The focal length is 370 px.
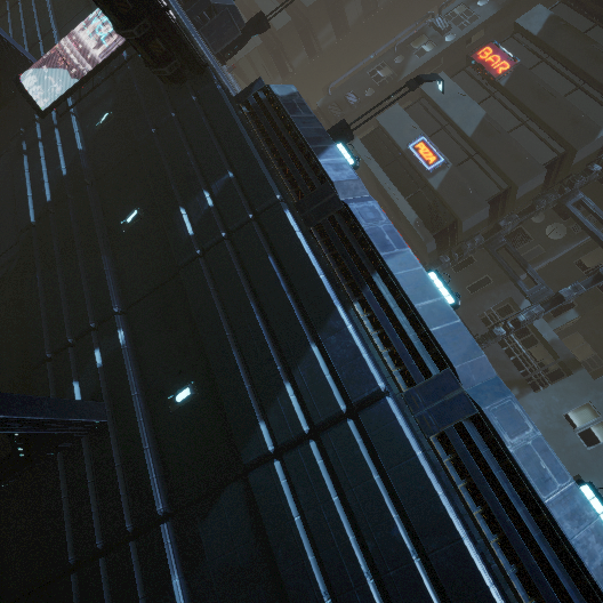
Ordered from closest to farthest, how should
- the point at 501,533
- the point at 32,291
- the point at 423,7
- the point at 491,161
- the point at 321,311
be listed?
the point at 501,533 < the point at 321,311 < the point at 32,291 < the point at 491,161 < the point at 423,7

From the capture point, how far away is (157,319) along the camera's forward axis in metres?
10.8

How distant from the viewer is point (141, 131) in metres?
13.9

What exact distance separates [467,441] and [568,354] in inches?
532

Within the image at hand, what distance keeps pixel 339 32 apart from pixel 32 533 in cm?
4093

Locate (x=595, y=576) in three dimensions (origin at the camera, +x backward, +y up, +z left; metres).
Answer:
(-5.54, -4.52, -4.84)

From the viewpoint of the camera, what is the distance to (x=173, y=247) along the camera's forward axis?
11249mm

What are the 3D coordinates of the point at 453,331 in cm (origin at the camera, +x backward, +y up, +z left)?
(-800, -69, -344)

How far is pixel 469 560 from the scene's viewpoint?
19.2ft

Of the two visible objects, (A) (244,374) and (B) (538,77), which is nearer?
(A) (244,374)

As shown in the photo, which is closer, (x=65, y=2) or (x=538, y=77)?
(x=538, y=77)

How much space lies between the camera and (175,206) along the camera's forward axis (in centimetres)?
1182

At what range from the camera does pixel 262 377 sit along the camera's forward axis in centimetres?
860

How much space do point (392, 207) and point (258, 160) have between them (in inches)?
511

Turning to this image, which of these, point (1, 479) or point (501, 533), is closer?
point (501, 533)

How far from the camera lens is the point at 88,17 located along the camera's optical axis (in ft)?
63.3

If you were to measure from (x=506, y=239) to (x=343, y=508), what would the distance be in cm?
1608

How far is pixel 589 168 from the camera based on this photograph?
670 inches

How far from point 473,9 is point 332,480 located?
29.8m

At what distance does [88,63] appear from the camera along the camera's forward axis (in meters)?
17.7

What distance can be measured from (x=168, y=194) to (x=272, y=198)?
392 cm

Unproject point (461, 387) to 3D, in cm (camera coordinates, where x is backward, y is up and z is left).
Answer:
(-718, -176, -327)

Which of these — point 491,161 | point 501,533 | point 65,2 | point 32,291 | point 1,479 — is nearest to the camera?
point 501,533
